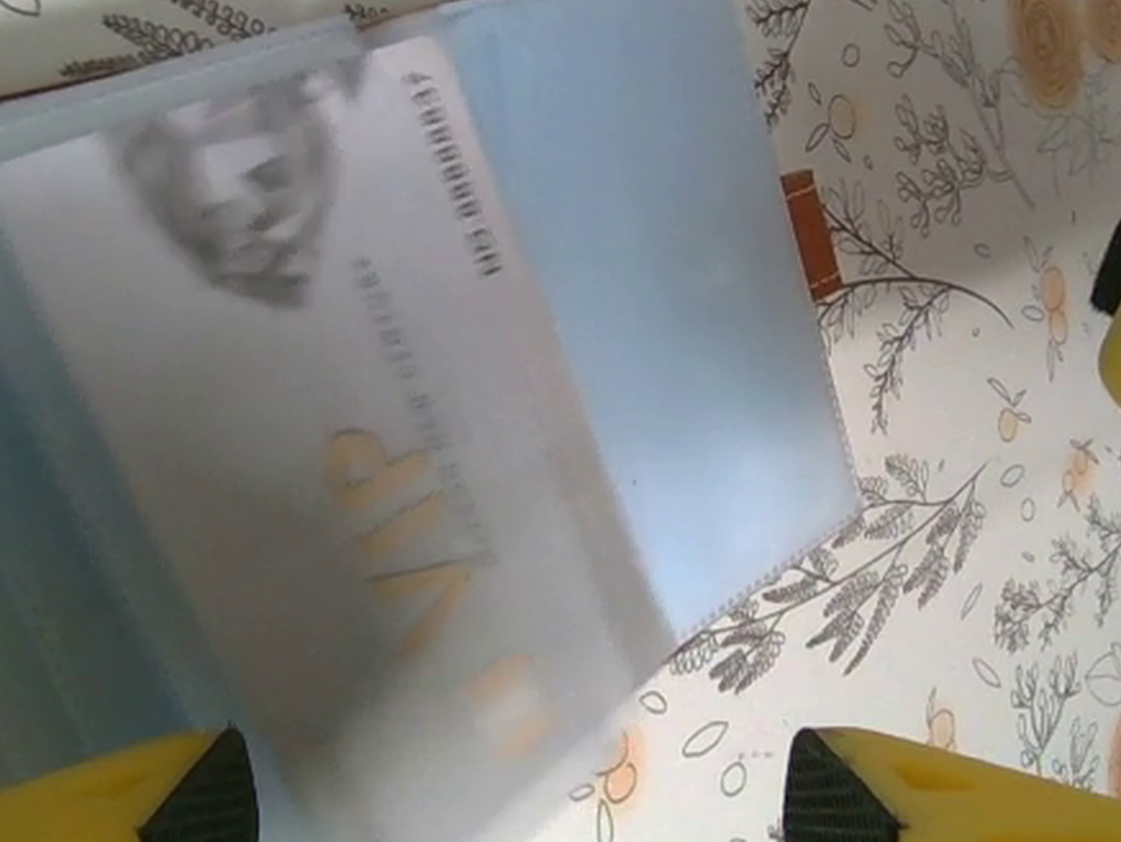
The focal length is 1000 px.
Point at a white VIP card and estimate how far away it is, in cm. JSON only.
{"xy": [291, 299], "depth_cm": 10.3}
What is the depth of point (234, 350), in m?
0.101
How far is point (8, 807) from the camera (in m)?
0.075
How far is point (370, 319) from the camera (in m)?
0.108
